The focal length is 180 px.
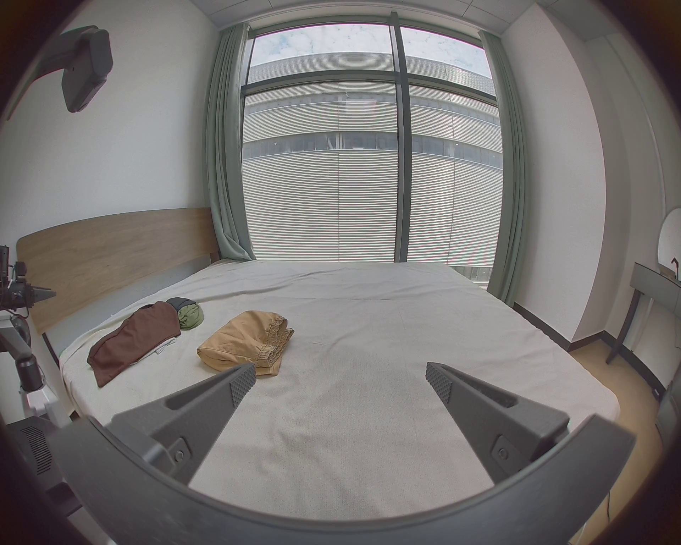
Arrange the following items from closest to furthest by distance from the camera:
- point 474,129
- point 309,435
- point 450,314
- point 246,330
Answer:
point 309,435 < point 246,330 < point 450,314 < point 474,129

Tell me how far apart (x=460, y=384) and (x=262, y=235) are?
1654 millimetres

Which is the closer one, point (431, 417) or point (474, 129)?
point (431, 417)

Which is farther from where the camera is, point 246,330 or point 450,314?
point 450,314

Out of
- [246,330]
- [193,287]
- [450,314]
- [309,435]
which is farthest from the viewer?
[193,287]

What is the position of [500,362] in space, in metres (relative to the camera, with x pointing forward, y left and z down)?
(0.384, -0.456, 0.254)

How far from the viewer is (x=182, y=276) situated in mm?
1073

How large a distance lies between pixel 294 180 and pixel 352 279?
0.966 m

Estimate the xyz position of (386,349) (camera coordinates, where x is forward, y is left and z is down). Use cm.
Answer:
(49.6, -13.1, 21.7)

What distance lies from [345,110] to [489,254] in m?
1.792

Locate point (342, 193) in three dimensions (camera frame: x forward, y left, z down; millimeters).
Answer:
(1424, -18, -647)

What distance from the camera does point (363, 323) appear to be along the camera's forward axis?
0.626 m

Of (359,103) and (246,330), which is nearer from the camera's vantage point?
(246,330)

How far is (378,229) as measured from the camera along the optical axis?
1.511 m

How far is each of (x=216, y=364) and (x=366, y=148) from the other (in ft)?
5.419

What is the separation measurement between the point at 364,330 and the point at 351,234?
1061 millimetres

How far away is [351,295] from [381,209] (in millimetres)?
922

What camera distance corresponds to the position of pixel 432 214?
4.513 ft

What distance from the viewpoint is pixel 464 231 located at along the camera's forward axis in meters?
1.386

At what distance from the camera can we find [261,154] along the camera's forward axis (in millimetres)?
1318

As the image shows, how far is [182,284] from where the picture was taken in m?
0.926

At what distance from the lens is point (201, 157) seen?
116.4cm

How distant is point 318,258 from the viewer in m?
1.570
